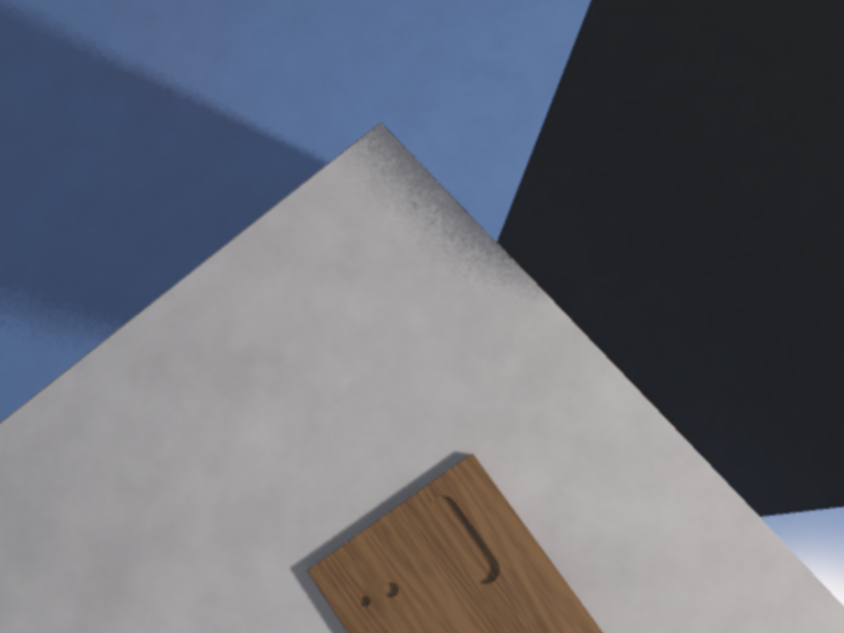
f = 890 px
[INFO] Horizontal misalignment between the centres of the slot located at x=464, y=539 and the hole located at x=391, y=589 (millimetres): 64 mm
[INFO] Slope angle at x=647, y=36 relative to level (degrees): 90°
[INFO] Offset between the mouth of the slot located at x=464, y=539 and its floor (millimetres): 5 mm
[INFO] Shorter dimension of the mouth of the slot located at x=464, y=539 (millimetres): 21 mm
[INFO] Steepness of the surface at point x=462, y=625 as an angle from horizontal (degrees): 0°
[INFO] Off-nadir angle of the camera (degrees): 16°
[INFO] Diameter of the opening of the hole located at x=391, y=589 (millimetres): 11 mm
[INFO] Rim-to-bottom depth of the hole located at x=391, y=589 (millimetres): 4 mm
